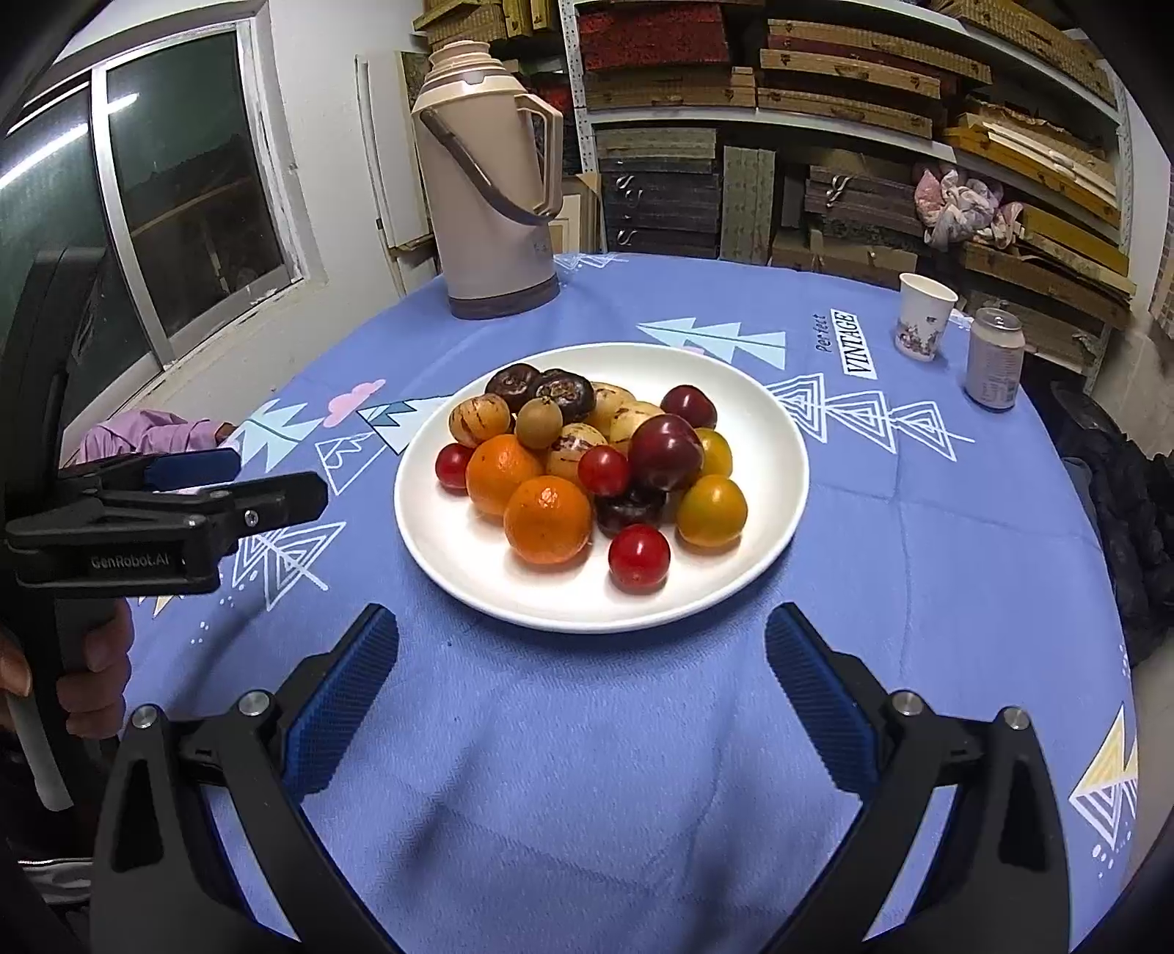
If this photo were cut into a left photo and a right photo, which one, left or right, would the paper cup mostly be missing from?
left
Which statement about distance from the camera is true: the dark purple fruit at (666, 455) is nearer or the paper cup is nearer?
the dark purple fruit is nearer
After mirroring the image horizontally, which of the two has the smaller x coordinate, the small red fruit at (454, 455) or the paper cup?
the paper cup
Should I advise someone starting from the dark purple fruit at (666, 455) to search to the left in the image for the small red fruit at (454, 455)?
yes
